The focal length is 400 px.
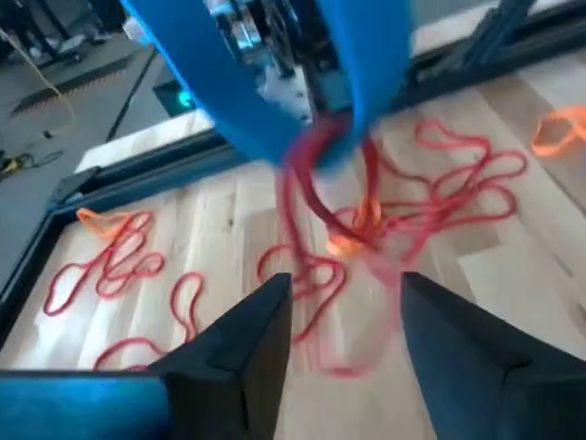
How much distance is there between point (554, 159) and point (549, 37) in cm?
16.7

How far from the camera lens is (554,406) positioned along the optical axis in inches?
1.85

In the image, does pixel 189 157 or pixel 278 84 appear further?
pixel 278 84

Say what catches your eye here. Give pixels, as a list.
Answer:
- red rubber band (331, 197)
- blue band (369, 61)

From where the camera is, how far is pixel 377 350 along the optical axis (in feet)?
0.797

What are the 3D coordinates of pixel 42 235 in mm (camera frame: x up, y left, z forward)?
(-17, 285, 463)

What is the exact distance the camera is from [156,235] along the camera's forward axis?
412mm

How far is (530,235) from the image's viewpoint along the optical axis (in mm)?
257

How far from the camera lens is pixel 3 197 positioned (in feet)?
9.519

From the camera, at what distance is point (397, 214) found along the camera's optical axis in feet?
1.028

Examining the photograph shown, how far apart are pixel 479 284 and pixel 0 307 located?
16.62 inches

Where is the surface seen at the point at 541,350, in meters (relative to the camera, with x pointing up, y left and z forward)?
(-0.021, -0.041, 0.062)

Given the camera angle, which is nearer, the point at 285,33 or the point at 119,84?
the point at 285,33

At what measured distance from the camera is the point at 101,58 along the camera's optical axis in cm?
471.0

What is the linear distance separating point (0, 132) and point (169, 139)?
4.372m

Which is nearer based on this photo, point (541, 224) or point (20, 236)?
point (541, 224)

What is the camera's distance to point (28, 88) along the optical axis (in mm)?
4547

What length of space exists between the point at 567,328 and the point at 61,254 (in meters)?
0.474
